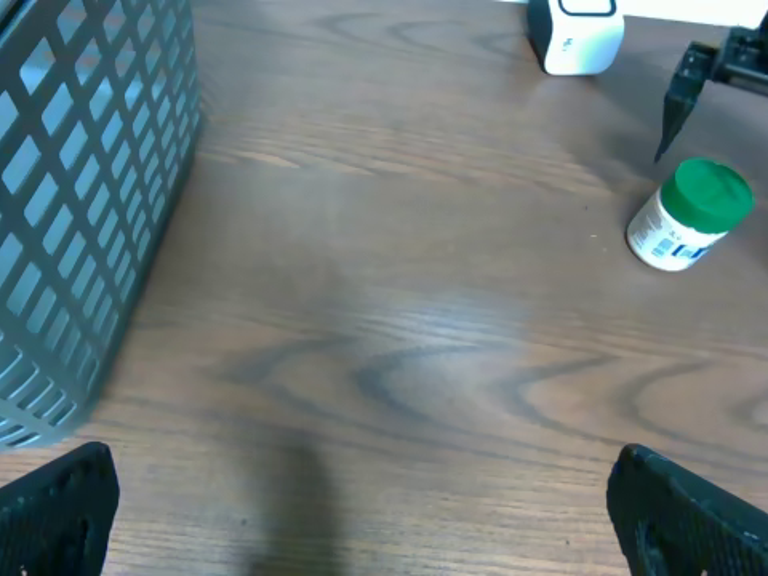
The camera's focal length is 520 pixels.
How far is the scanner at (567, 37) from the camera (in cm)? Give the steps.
Physical size: about 11.2 cm
Opposite edges: (527, 37), (623, 37)
Apparent size = 623 - 527 = 96 px
Depth = focal length * physical size / apparent size = 520 * 11.2 / 96 = 60.7 cm
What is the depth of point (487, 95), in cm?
59.4
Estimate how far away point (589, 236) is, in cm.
50.2
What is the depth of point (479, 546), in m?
0.354
